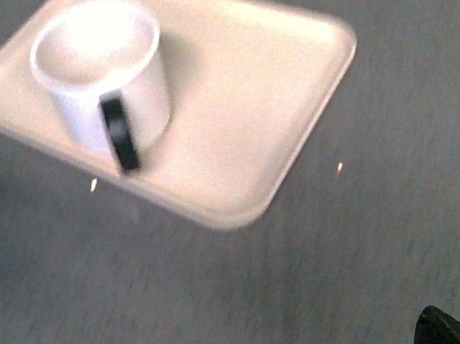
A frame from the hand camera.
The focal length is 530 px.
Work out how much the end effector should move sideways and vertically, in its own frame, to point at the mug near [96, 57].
It's 5.6 centimetres left and 4.2 centimetres down.
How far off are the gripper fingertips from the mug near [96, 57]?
Around 35.8 centimetres, I'd say.
